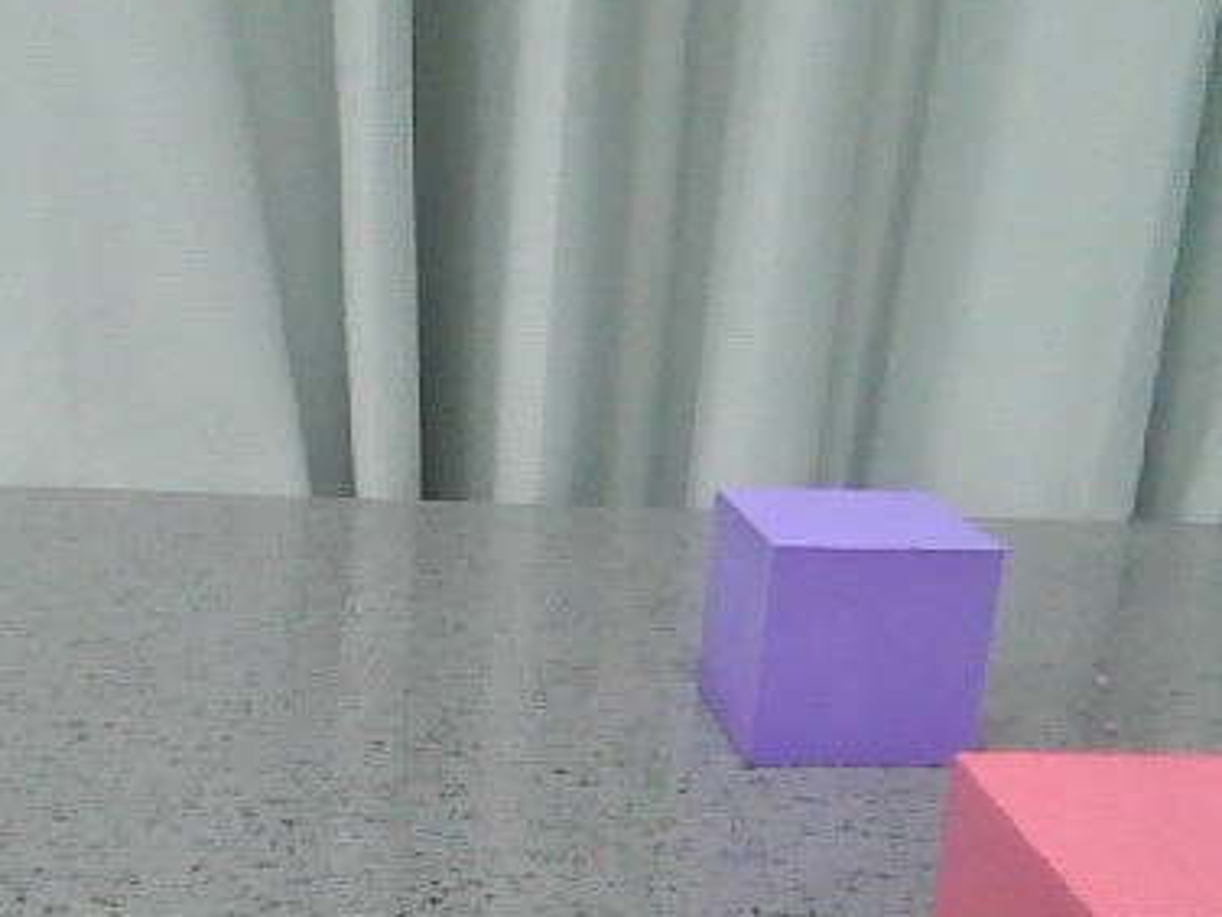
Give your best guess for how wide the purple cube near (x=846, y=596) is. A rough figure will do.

8 cm

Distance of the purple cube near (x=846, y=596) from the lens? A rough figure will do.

40 cm

